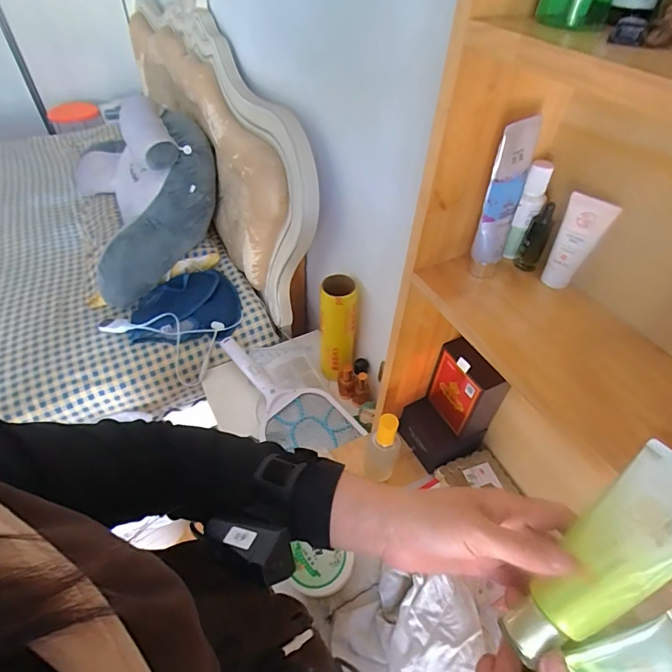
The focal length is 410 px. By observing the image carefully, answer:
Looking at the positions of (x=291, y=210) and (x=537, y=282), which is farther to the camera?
(x=291, y=210)

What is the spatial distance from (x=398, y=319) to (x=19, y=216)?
164.8 cm

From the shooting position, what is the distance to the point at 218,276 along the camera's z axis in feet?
4.181

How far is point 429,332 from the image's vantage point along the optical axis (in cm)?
58.9

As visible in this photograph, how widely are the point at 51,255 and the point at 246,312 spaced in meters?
0.815

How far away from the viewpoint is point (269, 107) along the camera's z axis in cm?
94.6

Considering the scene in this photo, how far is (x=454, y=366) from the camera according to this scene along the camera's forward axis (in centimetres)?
62.2

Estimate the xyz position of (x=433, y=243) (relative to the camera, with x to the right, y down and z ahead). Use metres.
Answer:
(0.108, -0.102, 0.454)

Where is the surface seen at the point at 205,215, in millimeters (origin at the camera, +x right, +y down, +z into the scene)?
(-391, -360, 1231)

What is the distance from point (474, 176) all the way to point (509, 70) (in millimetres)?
94

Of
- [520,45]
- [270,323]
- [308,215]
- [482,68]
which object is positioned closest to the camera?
[520,45]

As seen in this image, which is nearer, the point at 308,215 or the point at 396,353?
the point at 396,353

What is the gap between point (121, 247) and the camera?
1105 mm

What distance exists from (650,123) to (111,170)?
1.543 metres

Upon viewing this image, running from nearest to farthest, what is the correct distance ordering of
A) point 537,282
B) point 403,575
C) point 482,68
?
1. point 482,68
2. point 537,282
3. point 403,575

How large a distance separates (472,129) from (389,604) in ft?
1.795

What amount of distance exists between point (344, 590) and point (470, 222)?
49.0 centimetres

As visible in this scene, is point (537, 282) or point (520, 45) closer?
point (520, 45)

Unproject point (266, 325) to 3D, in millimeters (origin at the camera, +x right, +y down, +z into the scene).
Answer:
(-206, -32, 1219)

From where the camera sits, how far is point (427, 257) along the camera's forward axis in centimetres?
46.3

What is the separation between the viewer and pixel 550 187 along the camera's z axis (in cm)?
44.7

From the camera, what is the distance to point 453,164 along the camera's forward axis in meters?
0.391

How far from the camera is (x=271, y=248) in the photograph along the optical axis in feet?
3.572
